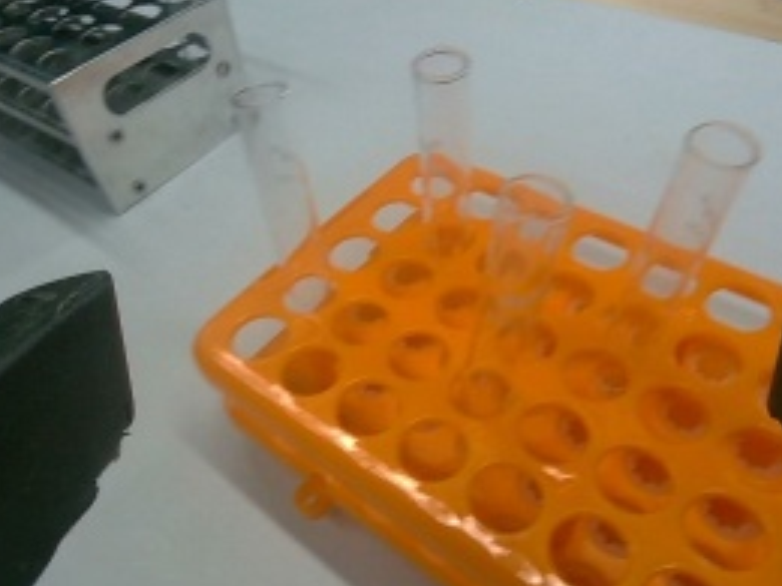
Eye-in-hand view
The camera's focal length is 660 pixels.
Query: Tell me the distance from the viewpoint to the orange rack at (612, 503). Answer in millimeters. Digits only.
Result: 155
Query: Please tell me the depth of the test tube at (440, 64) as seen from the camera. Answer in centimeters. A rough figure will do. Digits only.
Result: 17
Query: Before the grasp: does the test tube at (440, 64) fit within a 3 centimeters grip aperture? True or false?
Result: true
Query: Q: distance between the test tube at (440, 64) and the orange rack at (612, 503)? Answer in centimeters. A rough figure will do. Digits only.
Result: 12
